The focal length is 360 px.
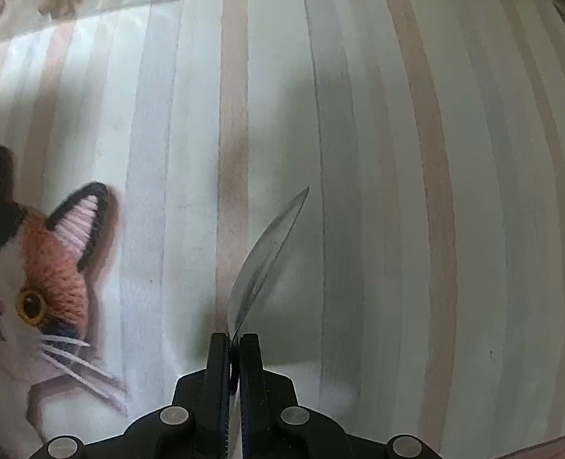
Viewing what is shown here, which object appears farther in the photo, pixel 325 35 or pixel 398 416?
pixel 325 35

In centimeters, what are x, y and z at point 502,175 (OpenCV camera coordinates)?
(10.2, -2.6, 14.3)

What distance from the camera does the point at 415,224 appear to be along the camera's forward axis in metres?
0.14

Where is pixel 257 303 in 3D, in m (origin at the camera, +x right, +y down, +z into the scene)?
(-0.009, 0.027, 0.132)

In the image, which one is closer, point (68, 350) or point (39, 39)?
point (68, 350)

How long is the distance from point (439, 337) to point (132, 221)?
0.434ft

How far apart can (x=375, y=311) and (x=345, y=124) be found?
7.5 cm

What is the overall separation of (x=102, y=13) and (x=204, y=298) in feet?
0.51

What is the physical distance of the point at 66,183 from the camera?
136 mm

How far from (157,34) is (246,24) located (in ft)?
0.14

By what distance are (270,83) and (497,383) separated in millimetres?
165

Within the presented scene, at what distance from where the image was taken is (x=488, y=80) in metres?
0.15

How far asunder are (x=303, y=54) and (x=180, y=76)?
0.180 ft

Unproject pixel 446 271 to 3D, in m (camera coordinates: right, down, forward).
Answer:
(0.067, 0.016, 0.136)

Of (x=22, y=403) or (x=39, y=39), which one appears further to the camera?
(x=39, y=39)

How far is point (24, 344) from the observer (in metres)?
0.12

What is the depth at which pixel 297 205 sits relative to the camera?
0.14 m

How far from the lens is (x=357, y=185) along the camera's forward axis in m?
0.14

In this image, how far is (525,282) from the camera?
0.450 feet

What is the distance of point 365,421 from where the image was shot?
127 mm

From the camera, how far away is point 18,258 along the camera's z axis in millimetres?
130
